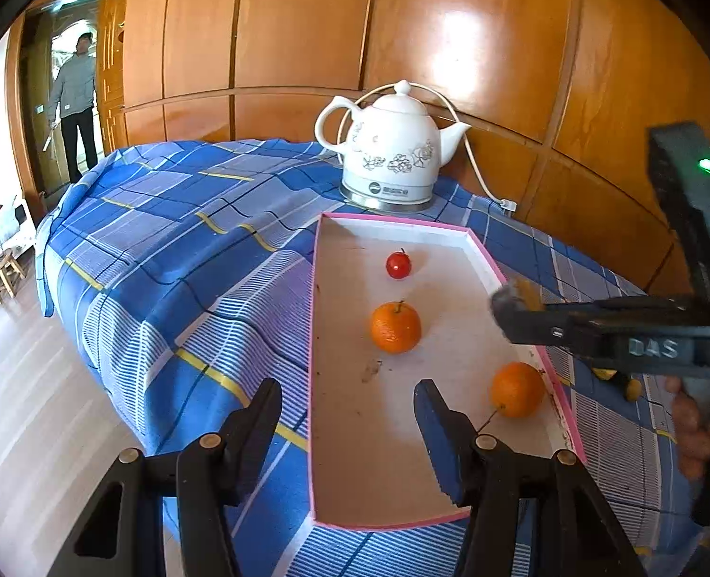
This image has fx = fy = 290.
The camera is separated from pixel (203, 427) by 159 millimetres.
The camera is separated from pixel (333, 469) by 145 millimetres.
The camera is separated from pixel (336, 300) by 252 millimetres.
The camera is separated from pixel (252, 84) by 571 millimetres.
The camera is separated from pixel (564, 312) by 115 millimetres.
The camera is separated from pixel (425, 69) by 425 millimetres.
